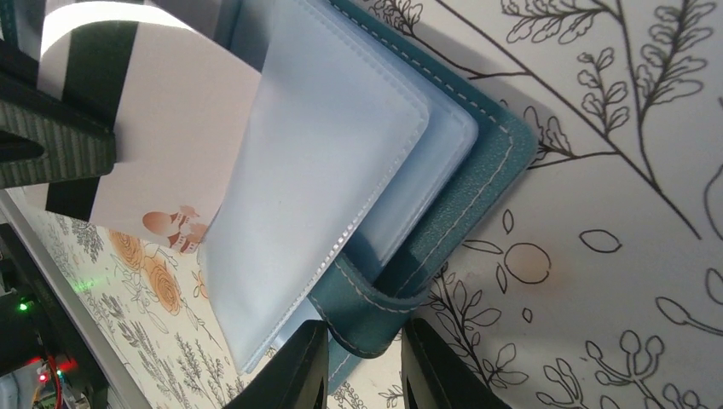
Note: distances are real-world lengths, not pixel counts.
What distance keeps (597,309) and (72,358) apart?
0.36m

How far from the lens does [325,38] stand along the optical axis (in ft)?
0.25

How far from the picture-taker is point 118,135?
104 mm

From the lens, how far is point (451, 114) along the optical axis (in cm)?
6.4

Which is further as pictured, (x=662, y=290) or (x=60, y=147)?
(x=60, y=147)

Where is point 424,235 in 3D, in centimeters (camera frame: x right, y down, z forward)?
(1.3, 0.6, 7.6)

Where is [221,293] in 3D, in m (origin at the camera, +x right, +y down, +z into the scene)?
(-0.044, 0.027, 0.114)

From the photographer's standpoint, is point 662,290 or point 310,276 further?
point 310,276

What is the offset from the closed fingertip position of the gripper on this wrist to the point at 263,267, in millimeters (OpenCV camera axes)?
(-28, -18, 2)

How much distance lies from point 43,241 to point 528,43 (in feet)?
1.25

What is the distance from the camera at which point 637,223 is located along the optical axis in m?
0.06

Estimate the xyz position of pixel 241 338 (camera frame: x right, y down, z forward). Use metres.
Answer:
(-0.036, 0.038, 0.107)

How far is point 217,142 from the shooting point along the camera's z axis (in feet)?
0.34

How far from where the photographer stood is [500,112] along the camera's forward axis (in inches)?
2.57

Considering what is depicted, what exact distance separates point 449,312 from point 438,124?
0.154 ft

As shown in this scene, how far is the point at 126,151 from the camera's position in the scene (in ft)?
0.35

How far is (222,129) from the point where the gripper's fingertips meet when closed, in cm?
6.9

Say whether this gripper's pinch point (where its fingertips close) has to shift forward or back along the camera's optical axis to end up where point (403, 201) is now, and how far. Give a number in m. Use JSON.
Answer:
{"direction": "back", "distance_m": 0.022}

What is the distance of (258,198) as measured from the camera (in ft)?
0.32

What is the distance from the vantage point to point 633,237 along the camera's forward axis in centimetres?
6.3

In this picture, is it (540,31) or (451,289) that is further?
(451,289)

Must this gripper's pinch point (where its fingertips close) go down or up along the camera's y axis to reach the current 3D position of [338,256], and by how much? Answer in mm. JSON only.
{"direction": "up", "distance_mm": 23}

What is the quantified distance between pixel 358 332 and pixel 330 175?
38mm

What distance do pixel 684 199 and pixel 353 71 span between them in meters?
0.06

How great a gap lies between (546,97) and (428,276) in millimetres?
42
